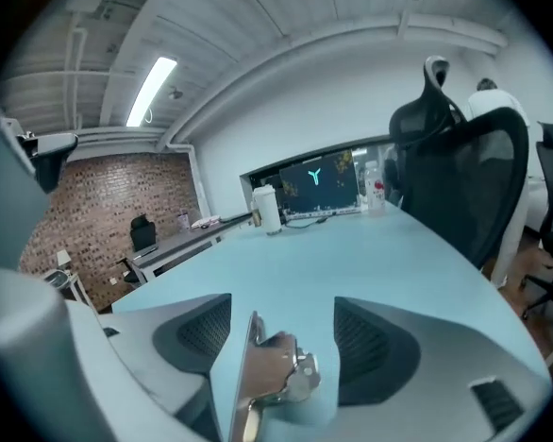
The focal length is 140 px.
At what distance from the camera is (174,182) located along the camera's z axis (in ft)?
7.653

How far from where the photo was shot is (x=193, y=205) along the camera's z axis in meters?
2.650

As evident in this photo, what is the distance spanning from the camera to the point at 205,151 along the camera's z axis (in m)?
2.367

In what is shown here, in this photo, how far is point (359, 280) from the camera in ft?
0.668

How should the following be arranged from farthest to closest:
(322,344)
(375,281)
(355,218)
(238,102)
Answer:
(238,102) → (355,218) → (375,281) → (322,344)

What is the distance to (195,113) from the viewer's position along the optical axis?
1710mm

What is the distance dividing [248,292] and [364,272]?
220 mm

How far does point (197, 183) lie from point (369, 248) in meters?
2.834

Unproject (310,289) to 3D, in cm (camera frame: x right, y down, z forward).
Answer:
(5.7, 11.6, 22.2)

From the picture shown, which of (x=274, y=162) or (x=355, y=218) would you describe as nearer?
(x=355, y=218)

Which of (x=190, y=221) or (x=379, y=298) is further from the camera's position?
(x=190, y=221)

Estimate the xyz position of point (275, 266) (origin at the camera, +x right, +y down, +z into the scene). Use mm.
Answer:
(-4, 110, 332)

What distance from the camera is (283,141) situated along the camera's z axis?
1844 millimetres

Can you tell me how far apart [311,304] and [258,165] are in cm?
215.8

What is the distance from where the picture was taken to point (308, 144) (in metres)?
1.737

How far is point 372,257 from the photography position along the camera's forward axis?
0.251m

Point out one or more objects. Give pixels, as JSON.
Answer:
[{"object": "shiny metal clip", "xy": [267, 382]}]

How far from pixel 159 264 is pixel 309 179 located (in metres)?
0.979
